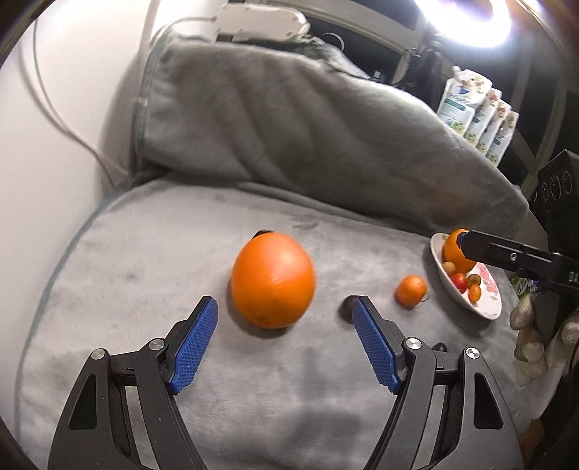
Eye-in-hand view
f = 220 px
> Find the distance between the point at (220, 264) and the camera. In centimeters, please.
~20.0 centimeters.
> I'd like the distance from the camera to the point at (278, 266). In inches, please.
~5.8 inches.
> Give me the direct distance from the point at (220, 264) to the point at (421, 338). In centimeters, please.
~22.3 centimeters.
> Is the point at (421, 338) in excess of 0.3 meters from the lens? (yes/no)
No.
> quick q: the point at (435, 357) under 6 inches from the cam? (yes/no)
Yes.
